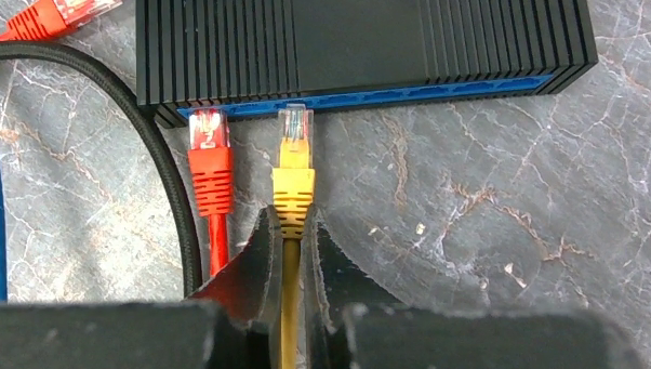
Q1. Work out how far the point at (137, 124) is from the camera's viewpoint. Answer in cm. Digits only.
A1. 15.4

Q2. What's the camera depth reading for the point at (385, 54) (cm)? Digits only.
A2. 14.2

Q3. How far into the scene is the point at (438, 57), counting from the camera (cm)? Digits only.
A3. 14.2

Q4. How distant is the point at (253, 22) from the point at (385, 54) (cm)? Digits only.
A4. 4.2

